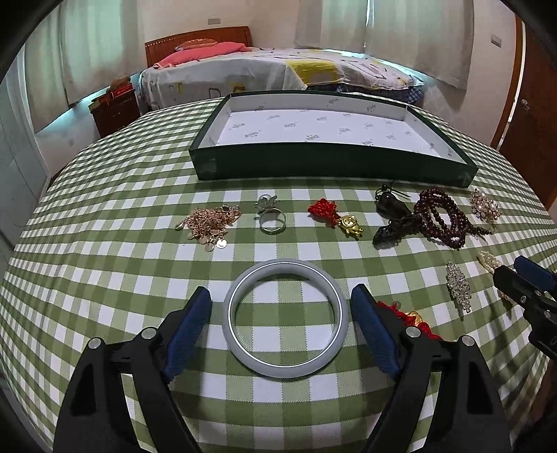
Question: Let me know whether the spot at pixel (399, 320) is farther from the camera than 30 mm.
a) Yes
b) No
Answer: a)

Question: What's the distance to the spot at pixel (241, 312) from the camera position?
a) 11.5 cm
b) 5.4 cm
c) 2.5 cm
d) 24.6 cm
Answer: a)

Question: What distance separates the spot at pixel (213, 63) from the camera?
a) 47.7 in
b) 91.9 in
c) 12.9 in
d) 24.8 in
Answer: d)

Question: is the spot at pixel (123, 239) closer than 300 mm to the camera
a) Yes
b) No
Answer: a)

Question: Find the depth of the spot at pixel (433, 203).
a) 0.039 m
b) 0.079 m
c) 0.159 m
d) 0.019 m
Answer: c)

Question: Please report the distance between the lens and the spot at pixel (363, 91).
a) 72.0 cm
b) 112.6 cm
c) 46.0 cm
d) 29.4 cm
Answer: a)

